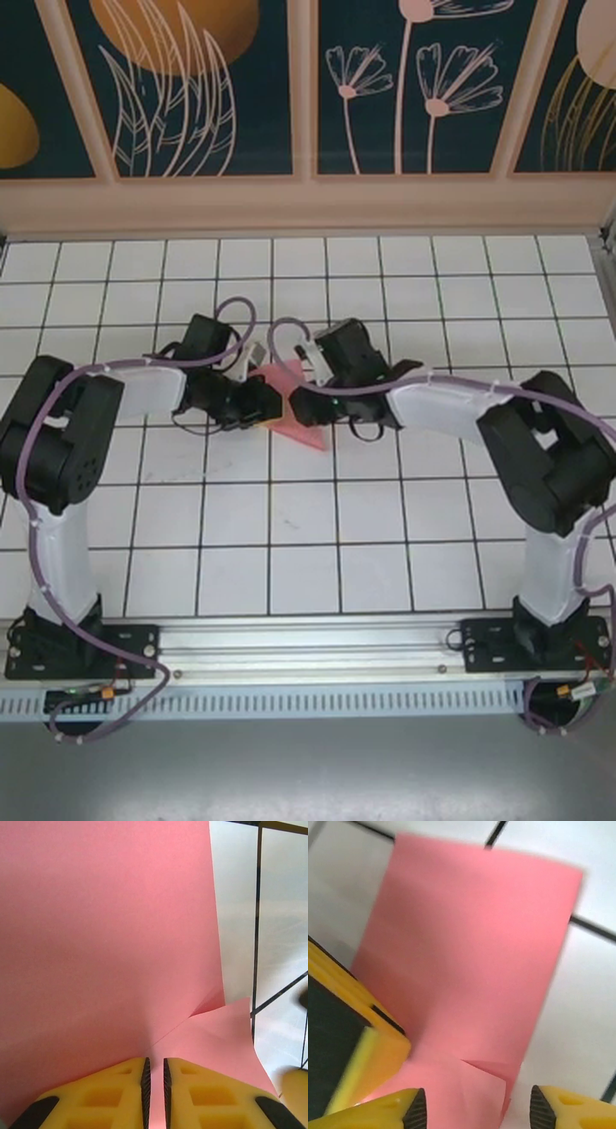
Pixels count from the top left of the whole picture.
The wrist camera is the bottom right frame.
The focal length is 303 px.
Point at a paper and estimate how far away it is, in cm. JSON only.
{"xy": [472, 950], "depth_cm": 14.0}
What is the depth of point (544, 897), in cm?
13.6
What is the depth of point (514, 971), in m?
0.134
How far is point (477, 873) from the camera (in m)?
0.145
